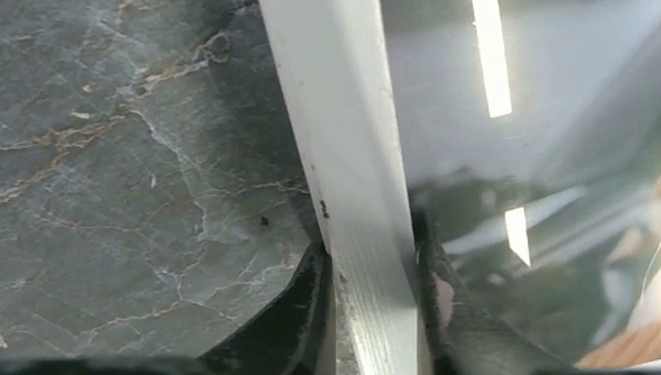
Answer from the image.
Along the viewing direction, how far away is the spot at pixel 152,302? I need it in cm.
16.3 cm.

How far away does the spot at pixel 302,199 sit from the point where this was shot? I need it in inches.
5.8 in.

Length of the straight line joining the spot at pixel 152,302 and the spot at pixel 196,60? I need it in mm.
74 mm.

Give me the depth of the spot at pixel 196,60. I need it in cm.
12.3 cm.

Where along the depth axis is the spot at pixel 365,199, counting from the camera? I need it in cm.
12.7 cm.

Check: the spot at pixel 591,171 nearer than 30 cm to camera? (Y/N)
Y.

